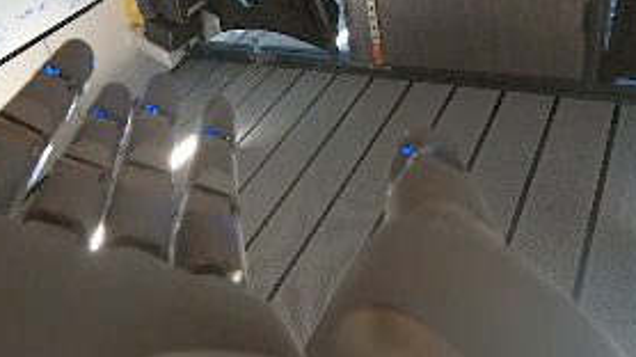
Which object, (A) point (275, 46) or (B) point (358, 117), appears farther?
(A) point (275, 46)

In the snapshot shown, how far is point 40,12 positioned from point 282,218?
4.180 ft

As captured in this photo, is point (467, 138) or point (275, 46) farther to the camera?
point (275, 46)

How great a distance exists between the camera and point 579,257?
1.674 metres

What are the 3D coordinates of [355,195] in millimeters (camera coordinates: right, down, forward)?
(127, 52, 1981)

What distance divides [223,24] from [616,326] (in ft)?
6.504

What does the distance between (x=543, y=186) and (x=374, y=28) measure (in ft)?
3.100

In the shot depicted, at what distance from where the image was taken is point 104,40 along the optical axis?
242.0 cm

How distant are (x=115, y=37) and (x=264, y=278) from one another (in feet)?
4.869

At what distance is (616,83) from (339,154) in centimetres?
103.1

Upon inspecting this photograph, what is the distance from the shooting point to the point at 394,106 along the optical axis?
2.323m

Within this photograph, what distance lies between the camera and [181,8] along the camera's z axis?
238.4 cm

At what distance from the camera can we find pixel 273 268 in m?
1.812

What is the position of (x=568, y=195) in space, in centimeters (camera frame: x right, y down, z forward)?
(79.6, 3.9, 183.3)

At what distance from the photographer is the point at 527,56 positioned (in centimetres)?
212.9

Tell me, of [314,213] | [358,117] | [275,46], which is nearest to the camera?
[314,213]

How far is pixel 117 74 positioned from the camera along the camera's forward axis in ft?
8.357

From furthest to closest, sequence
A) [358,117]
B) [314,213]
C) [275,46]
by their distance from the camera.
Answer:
[275,46] → [358,117] → [314,213]

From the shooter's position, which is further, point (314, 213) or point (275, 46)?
point (275, 46)

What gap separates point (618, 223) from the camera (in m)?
1.726

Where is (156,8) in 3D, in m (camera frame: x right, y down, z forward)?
(-0.820, -0.799, 2.405)

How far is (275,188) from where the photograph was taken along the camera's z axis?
6.851 ft

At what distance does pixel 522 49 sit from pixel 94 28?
1.941m
